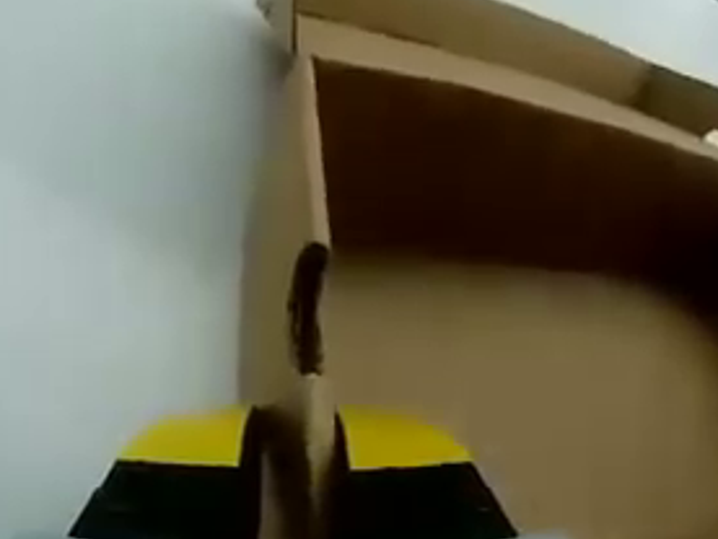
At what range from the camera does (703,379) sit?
23.9cm

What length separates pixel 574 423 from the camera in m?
0.199

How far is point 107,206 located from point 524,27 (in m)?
0.253

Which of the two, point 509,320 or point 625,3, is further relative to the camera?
point 625,3

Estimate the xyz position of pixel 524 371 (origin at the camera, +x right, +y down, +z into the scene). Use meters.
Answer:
(0.065, 0.041, 0.206)

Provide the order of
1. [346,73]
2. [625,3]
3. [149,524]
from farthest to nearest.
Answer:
[625,3] > [346,73] > [149,524]

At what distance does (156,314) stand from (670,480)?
8.69 inches

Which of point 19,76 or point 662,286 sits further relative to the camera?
point 662,286

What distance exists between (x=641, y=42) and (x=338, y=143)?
480 millimetres

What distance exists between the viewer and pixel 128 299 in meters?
0.180

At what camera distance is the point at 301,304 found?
116mm

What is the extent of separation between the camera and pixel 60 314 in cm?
16.7

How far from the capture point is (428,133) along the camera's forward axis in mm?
169

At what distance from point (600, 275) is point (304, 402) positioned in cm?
19.0

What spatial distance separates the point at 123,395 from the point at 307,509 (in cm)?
9.6

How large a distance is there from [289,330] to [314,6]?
0.716ft

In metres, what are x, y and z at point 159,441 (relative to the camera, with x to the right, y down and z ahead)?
(-0.036, 0.033, 0.095)

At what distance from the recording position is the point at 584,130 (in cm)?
18.0

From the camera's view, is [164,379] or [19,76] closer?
[164,379]

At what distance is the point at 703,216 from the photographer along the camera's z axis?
229 mm

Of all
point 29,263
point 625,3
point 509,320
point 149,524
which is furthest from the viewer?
point 625,3

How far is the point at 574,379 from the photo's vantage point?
21.0 centimetres

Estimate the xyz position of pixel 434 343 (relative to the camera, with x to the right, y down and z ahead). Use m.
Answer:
(0.028, 0.028, 0.201)
